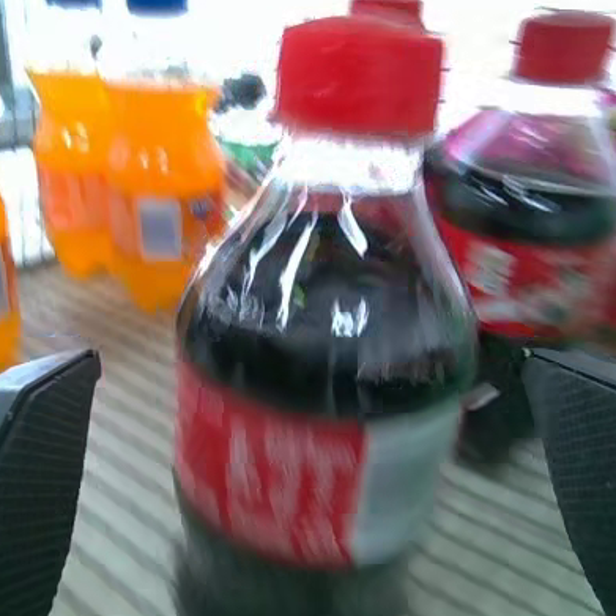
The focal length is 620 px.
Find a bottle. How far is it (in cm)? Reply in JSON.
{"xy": [325, 322], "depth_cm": 11.6}
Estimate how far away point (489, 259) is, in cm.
19.8
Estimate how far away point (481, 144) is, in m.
0.21
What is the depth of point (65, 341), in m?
0.31
